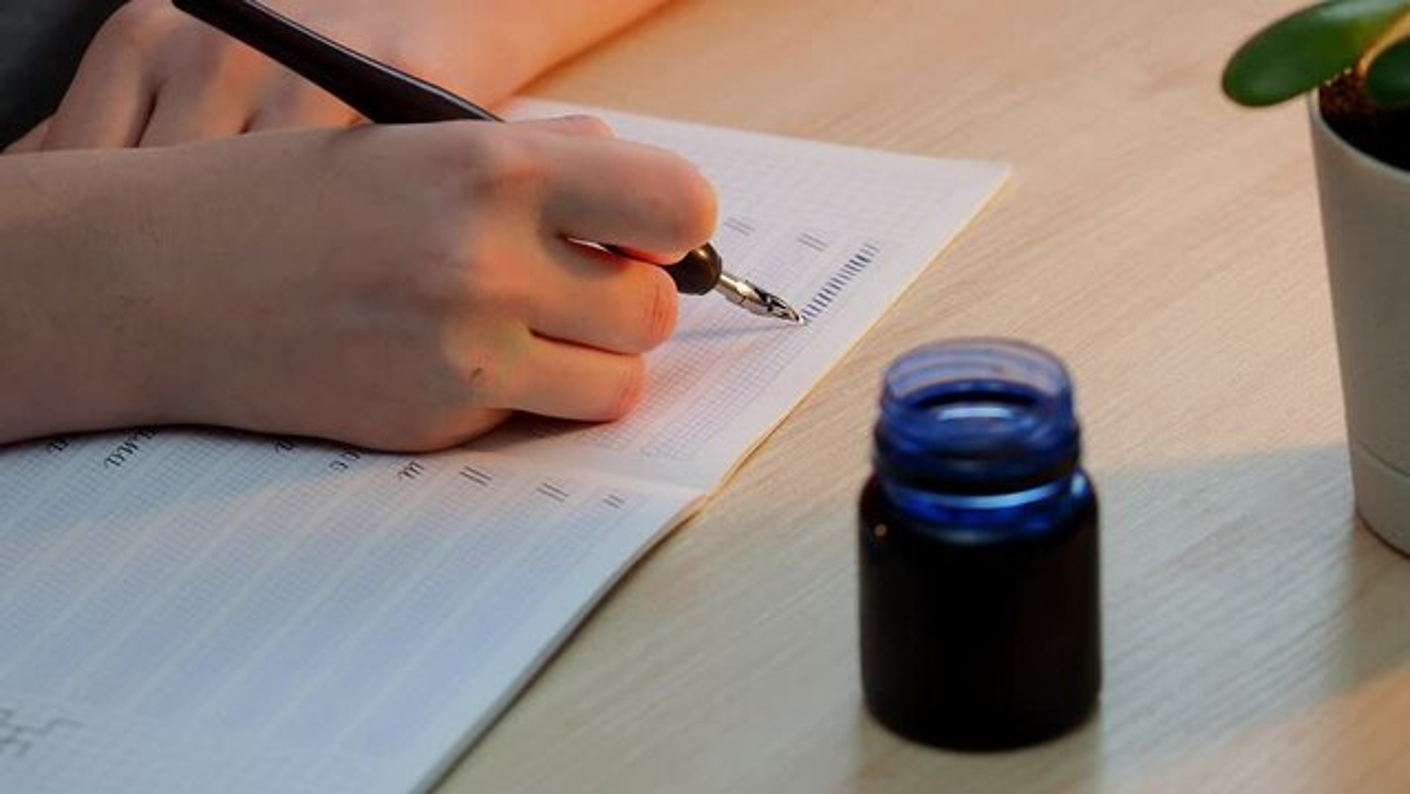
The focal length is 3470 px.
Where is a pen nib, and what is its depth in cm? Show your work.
Location: (757, 298)
Edge pixels: (720, 281), (804, 323)
Size in pixels = sqrt((804 - 720)^2 + (323 - 281)^2) = 94 px
Real size: about 2.1 cm
Depth = focal length * real size / size in pixels = 3470 * 2.1 / 94 = 77.5 cm
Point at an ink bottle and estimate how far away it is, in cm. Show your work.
Location: (978, 552)
Edge pixels: (974, 340), (983, 746)
Size in pixels = sqrt((983 - 974)^2 + (746 - 340)^2) = 406 px
Real size: about 7.5 cm
Depth = focal length * real size / size in pixels = 3470 * 7.5 / 406 = 64.1 cm
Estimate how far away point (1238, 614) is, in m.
0.681
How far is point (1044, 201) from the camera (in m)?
0.836
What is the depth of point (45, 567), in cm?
73.0
